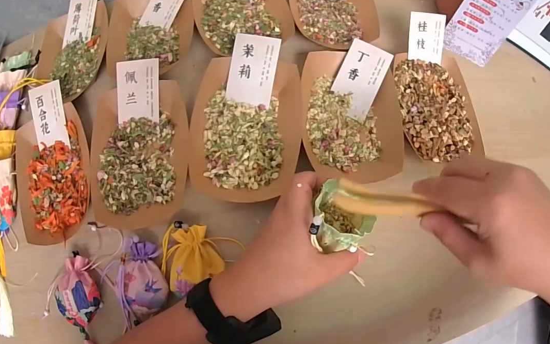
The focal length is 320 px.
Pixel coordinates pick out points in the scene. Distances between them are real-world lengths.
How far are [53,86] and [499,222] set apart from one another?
48.1cm

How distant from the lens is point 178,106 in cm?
35.5

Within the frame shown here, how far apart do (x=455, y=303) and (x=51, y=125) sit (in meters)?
0.588

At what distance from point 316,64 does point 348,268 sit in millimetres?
255

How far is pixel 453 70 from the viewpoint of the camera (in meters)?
0.388

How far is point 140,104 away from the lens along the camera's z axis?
1.174ft

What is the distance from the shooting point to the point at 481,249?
0.559ft

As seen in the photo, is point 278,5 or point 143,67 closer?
point 143,67

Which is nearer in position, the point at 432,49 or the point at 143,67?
the point at 143,67

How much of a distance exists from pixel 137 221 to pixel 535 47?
747 mm

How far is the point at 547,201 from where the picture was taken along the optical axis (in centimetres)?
14.7

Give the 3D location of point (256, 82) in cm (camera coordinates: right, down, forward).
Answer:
(-2.3, -10.8, 37.2)

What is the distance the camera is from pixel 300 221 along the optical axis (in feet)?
0.883

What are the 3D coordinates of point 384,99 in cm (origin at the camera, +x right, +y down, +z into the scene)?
(13.5, -9.2, 37.5)

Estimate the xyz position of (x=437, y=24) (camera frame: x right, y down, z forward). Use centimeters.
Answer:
(21.8, -21.1, 36.3)

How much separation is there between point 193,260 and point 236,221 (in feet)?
0.225

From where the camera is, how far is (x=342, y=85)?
1.265 ft

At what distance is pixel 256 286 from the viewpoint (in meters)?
0.253

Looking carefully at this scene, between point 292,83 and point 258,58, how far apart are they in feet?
0.168

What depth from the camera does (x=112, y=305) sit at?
0.319 metres
